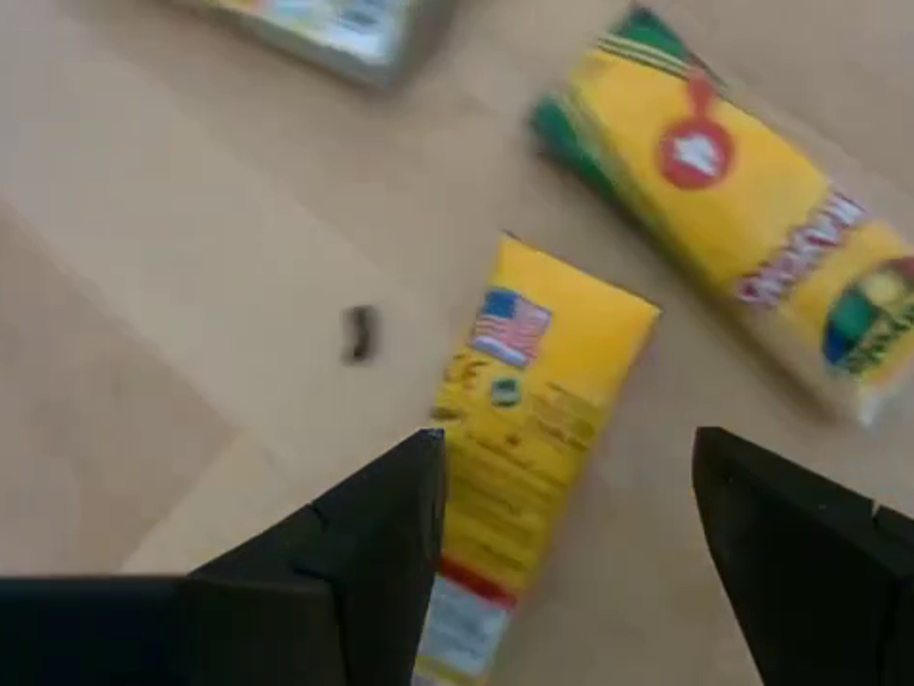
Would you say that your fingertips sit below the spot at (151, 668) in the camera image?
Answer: no
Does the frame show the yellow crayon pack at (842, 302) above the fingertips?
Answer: yes
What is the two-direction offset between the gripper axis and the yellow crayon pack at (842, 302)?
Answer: 0.051 meters to the right / 0.023 meters up
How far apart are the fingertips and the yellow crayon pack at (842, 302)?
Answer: 0.058 meters
